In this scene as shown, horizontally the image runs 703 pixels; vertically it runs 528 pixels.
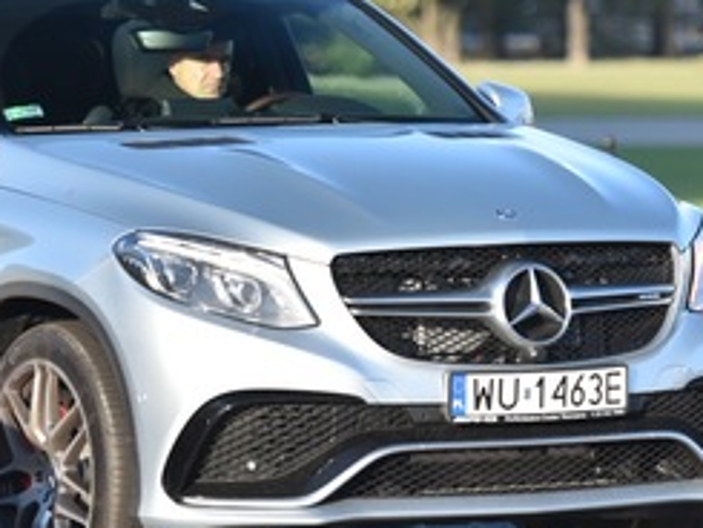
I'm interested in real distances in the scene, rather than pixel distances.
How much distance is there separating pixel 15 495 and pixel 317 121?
141 cm

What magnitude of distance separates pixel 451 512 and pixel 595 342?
23.8 inches

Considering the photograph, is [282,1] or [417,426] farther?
[282,1]

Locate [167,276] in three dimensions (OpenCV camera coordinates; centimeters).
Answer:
(-45, 3, 998)

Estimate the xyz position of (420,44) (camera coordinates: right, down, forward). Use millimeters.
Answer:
(201, -640, 11760)

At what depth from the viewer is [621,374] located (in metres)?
10.1

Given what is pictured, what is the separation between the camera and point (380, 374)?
9.82 m

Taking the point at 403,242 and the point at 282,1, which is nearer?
the point at 403,242

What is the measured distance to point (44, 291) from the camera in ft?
33.8

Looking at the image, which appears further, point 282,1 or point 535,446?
point 282,1

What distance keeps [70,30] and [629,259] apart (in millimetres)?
1940

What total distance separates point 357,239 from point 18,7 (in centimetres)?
192

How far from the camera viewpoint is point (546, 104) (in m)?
67.7

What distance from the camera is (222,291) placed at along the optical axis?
992 centimetres

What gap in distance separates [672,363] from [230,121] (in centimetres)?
157

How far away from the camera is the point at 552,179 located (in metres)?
10.5

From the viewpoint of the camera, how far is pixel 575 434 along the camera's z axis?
1004 centimetres

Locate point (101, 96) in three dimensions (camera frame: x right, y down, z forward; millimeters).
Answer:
(-690, -464, 11139)

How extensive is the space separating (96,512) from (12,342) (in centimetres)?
70

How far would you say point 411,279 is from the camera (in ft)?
32.6

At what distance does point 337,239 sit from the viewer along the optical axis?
987cm
